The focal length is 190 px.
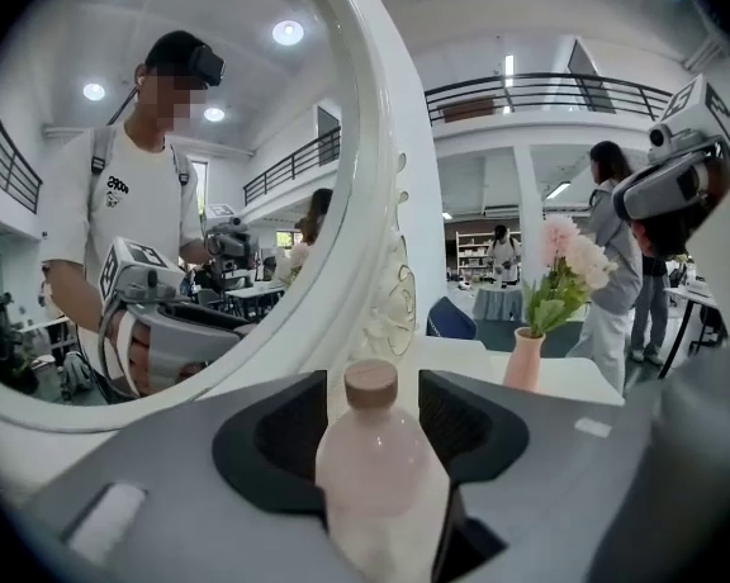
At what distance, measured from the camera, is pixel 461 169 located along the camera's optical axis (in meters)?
2.552

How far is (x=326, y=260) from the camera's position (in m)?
0.150

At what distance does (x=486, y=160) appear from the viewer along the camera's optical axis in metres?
2.180

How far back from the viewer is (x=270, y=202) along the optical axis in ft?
12.522

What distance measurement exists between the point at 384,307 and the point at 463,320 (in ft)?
2.765

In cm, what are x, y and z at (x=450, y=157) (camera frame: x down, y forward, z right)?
(-190.2, 223.1, 121.3)

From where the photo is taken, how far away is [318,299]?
0.133 metres

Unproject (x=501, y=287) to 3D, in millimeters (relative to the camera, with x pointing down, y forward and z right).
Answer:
(-53, 2429, 1980)

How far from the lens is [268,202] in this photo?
3.845m

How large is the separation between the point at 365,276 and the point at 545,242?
2.724 metres

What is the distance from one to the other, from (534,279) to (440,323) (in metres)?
2.133

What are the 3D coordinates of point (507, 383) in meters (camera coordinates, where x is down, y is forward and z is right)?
(0.154, 0.254, 0.233)

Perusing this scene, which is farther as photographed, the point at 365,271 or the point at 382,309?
the point at 382,309

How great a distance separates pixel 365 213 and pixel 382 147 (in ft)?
0.290

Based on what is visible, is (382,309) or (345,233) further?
(382,309)

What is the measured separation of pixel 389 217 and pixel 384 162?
61 millimetres

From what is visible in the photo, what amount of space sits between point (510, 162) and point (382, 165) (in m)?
3.423

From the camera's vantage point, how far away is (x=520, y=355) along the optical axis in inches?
9.58

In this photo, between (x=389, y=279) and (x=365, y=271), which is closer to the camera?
(x=365, y=271)

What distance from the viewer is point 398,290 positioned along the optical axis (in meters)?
0.225

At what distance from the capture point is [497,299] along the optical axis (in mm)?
2340
